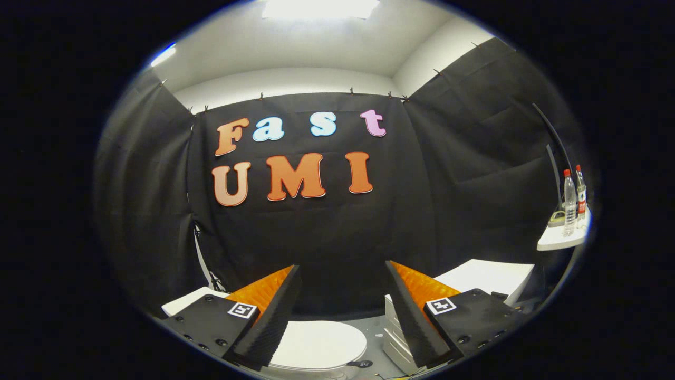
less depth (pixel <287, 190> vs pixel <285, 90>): pixel <287, 190>
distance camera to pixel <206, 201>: 103.7 cm
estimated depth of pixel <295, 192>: 113.9 cm
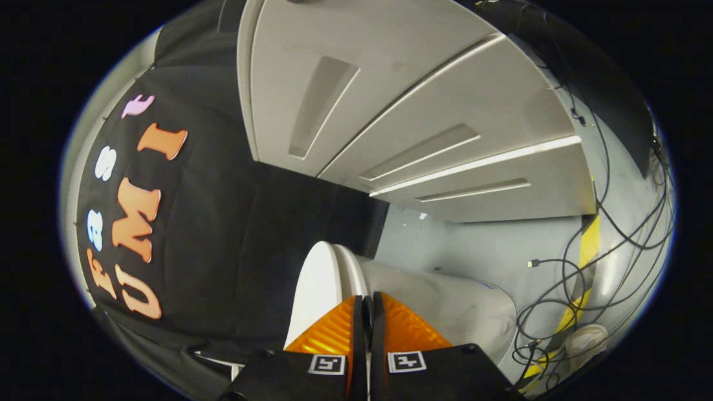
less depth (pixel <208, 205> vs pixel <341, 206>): pixel <208, 205>
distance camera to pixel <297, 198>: 106.4 cm
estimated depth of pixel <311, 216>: 111.2 cm
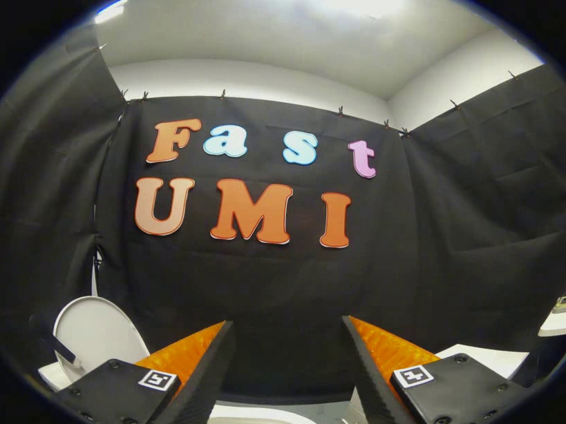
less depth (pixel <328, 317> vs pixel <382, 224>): pixel <328, 317>
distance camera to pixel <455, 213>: 109.6 cm
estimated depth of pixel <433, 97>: 147.4 cm
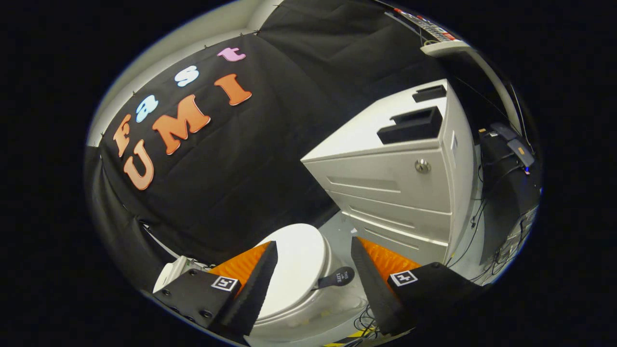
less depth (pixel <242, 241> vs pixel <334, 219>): pixel <242, 241>
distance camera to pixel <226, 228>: 100.7 cm
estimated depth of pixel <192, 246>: 92.6 cm
